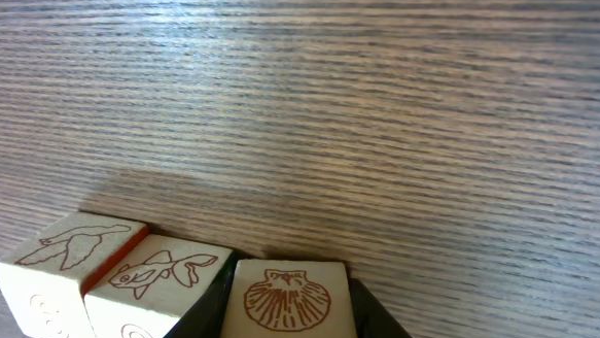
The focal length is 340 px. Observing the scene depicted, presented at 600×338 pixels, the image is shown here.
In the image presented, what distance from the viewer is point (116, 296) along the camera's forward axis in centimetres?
8.5

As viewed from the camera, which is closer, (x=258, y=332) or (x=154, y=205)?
(x=258, y=332)

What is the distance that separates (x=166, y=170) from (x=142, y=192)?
0.043 ft

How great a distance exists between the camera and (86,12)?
0.083m

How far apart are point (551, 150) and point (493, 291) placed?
40mm

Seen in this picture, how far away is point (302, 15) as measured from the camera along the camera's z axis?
72 millimetres

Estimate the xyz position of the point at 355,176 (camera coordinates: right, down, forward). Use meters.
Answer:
(0.014, 0.002, 0.084)

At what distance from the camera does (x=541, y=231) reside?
3.13 inches

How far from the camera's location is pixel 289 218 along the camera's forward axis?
0.094 metres

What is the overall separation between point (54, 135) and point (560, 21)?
132mm

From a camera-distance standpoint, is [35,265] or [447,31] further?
[35,265]

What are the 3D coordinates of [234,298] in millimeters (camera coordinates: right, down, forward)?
(-16, 31, 80)

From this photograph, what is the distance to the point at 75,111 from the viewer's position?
3.78 inches

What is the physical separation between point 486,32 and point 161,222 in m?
0.100

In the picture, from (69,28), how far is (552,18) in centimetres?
11.0

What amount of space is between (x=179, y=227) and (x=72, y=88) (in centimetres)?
5.1

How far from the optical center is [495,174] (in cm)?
7.7

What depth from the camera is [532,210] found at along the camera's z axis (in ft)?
0.256

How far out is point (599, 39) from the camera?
0.206ft

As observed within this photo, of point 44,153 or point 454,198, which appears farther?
point 44,153

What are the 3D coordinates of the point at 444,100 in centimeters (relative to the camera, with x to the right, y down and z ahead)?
(3.1, -1.5, 7.3)
